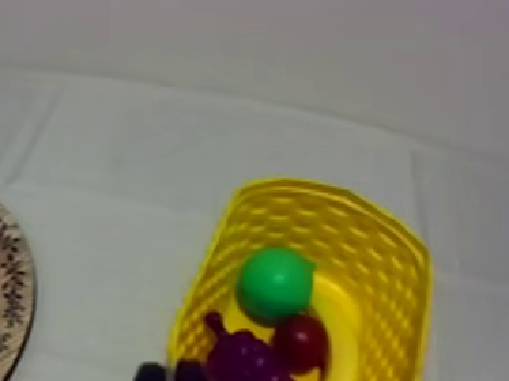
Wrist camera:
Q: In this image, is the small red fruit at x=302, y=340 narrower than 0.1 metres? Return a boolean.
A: True
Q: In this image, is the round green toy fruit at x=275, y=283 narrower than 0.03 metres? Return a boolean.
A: False
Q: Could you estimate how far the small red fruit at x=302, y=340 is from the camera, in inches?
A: Approximately 16.4 inches
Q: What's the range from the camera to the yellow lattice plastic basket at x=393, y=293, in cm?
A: Approximately 43.8 centimetres
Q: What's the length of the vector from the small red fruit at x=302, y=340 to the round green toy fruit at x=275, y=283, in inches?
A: Approximately 2.0 inches
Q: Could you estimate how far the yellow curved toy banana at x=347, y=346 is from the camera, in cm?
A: Approximately 45.0 centimetres
